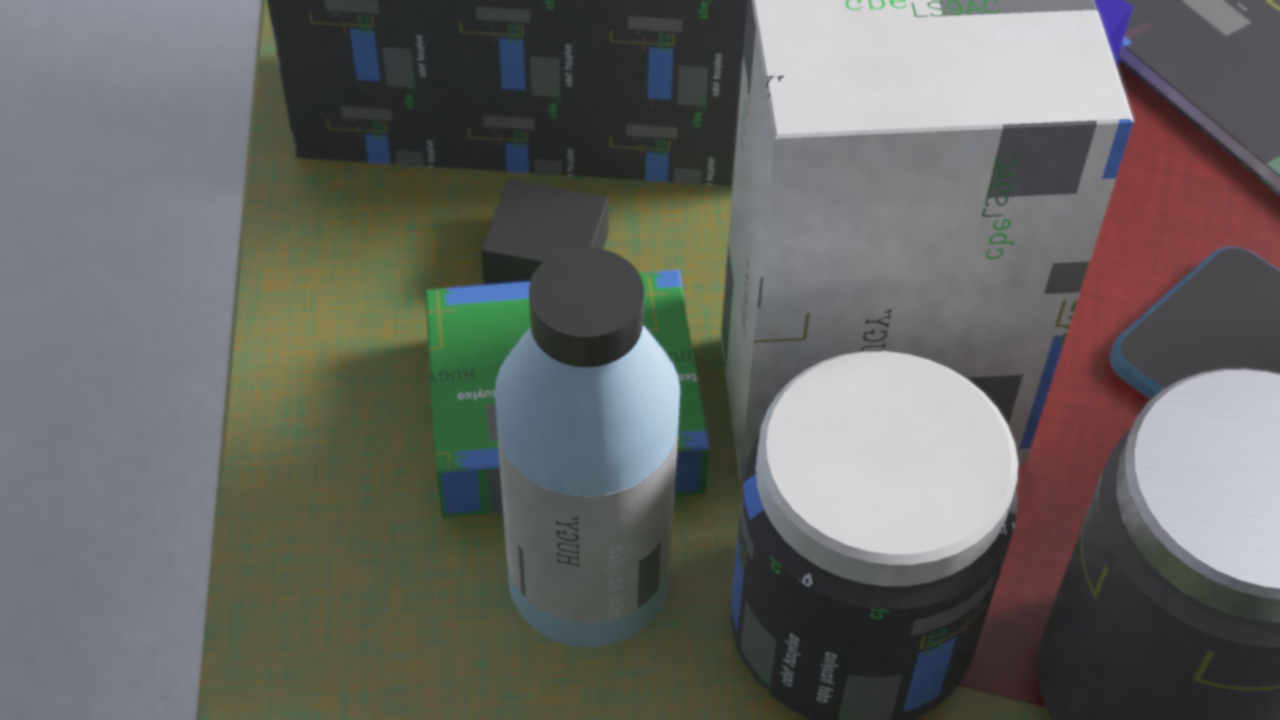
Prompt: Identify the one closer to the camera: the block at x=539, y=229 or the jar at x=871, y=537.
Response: the jar

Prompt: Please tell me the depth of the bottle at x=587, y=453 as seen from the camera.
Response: 51.0 cm

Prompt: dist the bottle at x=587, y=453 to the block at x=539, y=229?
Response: 17.4 cm

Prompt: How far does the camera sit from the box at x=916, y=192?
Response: 52.1 cm

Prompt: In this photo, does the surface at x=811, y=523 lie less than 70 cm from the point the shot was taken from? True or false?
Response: true

